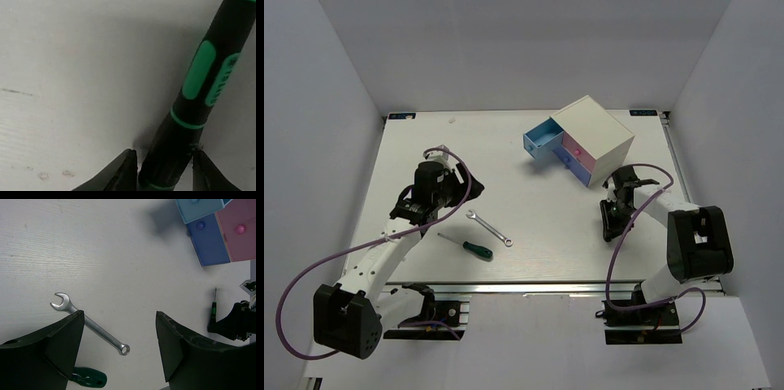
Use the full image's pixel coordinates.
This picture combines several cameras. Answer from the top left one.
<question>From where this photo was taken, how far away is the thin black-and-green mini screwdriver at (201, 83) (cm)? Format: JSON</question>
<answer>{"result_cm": 10.7}</answer>
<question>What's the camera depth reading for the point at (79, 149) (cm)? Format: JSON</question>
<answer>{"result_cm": 15.7}</answer>
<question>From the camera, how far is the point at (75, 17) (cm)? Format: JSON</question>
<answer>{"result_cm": 11.4}</answer>
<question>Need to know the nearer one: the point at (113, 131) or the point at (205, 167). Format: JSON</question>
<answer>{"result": "point at (205, 167)"}</answer>
